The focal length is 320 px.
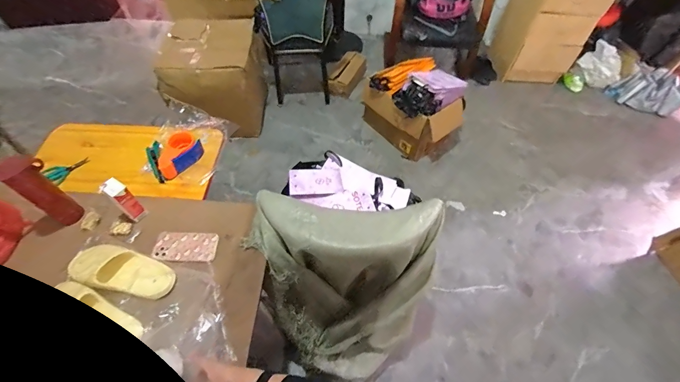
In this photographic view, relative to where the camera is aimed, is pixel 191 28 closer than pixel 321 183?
No

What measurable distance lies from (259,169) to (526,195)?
1404mm

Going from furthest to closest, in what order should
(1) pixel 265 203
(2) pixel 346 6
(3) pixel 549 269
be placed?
1. (2) pixel 346 6
2. (3) pixel 549 269
3. (1) pixel 265 203

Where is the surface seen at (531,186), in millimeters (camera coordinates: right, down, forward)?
(1026, -26, 1719)

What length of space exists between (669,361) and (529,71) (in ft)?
5.324

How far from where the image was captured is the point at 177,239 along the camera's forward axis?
830 millimetres

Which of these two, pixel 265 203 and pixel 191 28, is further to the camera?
pixel 191 28

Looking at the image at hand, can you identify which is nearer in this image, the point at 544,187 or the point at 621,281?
the point at 621,281

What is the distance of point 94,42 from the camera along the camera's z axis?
1.993m

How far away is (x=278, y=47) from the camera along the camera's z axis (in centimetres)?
167.7

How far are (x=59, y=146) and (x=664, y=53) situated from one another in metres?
2.944

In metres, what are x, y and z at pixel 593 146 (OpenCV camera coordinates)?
(1.433, -0.249, 1.812)

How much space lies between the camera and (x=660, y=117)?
6.220 feet

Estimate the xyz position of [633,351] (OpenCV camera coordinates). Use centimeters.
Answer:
(111.7, 61.2, 122.3)

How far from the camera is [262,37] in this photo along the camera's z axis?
182.9 cm

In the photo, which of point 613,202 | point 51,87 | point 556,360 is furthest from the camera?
point 51,87

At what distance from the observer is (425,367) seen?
1.265 m

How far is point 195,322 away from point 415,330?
37.27 inches

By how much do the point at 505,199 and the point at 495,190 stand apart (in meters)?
0.069

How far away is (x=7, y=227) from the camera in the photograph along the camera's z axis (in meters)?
0.761

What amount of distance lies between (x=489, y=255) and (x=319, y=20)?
4.584ft

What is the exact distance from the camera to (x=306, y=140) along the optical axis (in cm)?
177.8

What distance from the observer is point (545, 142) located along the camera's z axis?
1.865m
